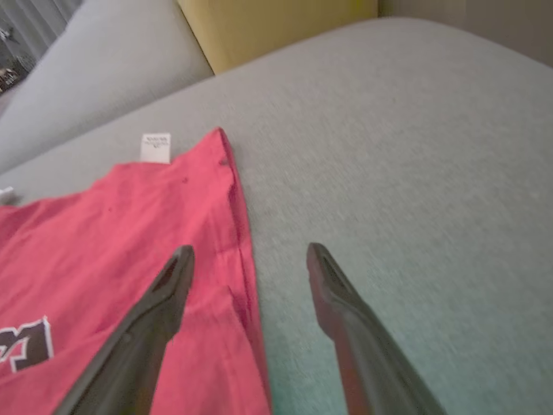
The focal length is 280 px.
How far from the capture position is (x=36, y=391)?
0.470ft

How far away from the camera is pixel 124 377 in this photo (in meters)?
0.055

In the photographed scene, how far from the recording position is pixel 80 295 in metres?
0.176

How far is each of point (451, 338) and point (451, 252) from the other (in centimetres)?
4.8

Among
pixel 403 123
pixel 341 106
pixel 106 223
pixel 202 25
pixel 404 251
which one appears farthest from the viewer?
pixel 202 25

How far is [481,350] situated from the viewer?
135 mm

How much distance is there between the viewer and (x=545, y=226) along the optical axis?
0.544ft

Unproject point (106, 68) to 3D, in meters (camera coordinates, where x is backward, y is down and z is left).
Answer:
(-0.599, -0.302, 0.369)

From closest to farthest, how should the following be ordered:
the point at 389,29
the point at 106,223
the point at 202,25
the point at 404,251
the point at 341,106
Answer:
the point at 404,251
the point at 106,223
the point at 341,106
the point at 389,29
the point at 202,25

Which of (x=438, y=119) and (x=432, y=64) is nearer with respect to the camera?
(x=438, y=119)

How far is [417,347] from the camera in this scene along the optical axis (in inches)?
5.55

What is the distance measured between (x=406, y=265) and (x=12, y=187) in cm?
42.9

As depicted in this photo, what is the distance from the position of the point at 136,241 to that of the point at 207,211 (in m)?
0.055

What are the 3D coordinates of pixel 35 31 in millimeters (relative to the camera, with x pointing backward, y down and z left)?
(-2724, -1824, 2473)

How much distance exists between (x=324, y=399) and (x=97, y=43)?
981 millimetres

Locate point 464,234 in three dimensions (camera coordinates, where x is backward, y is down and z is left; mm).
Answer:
(-172, 16, -108)

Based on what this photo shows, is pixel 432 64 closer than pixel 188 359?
No

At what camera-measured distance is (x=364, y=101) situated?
0.892 ft

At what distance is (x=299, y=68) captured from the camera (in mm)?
347

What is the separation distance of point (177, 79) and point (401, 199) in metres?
0.515

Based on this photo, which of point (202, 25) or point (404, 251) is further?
point (202, 25)

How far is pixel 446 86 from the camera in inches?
10.48

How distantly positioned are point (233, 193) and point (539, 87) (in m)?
0.259
